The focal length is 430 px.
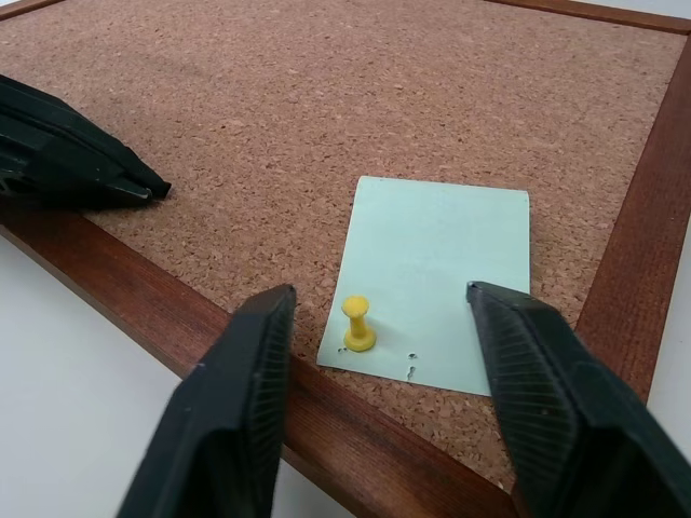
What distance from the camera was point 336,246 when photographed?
12.7 cm

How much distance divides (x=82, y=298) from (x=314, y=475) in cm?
8.9

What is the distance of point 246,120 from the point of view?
6.92 inches

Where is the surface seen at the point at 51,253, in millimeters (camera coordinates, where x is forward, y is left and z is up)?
(127, 88, 2)

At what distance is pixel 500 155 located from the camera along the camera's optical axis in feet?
0.506

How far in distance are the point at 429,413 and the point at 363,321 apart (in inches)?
0.99

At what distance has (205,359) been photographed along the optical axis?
2.95 inches

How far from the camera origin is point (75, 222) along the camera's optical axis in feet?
0.446

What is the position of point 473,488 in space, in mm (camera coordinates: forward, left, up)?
(81, -26, -44)

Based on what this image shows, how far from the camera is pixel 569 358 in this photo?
0.072m

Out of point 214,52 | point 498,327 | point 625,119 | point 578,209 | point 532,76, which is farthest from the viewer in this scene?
point 214,52

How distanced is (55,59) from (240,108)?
0.407ft

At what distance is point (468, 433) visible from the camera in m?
0.090

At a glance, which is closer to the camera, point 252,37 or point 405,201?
point 405,201

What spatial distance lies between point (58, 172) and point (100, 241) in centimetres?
2.4

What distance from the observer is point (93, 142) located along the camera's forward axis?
132 mm

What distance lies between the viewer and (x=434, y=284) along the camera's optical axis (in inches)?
4.48

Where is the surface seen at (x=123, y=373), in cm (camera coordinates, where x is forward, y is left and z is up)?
(11.6, 5.9, -3.1)

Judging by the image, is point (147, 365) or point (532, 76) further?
point (532, 76)

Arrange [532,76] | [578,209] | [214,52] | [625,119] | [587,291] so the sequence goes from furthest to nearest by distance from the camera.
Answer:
[214,52] > [532,76] > [625,119] > [578,209] > [587,291]

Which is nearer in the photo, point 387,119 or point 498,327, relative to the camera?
point 498,327

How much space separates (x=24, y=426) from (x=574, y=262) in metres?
0.154

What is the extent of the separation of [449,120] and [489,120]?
1.6 cm
